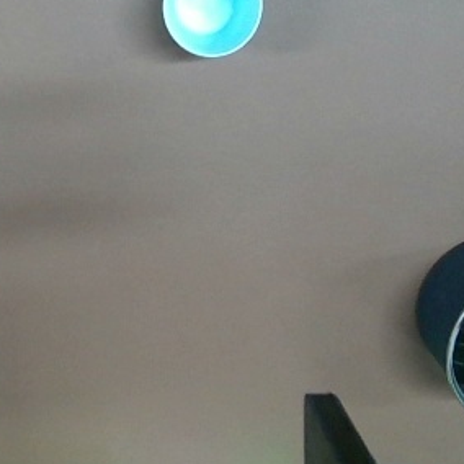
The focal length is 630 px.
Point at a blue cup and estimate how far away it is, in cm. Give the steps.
Location: (211, 0)
Endpoints: (164, 5), (262, 5)
Size in pixels = 262 − 164 = 98 px
True size ≈ 8.3 cm
Distance = focal length × true size ÷ size in pixels = 630 × 8.3 ÷ 98 = 53.4 cm
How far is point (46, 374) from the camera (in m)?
0.663
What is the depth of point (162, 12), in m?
0.565
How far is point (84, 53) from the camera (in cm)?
57.3
